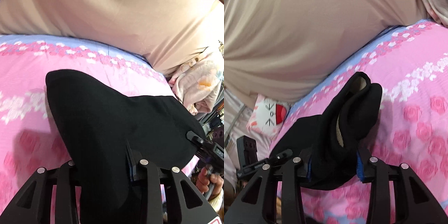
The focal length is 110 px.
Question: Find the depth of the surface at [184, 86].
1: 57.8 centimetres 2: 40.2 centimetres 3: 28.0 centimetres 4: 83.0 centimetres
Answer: 1: 57.8 centimetres

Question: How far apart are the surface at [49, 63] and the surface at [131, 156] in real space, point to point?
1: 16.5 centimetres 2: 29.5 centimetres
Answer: 2: 29.5 centimetres

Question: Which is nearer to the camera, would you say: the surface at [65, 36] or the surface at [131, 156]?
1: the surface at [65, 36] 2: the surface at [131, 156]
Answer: 2: the surface at [131, 156]

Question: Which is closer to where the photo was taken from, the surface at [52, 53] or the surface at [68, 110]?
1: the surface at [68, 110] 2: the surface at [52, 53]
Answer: 1: the surface at [68, 110]

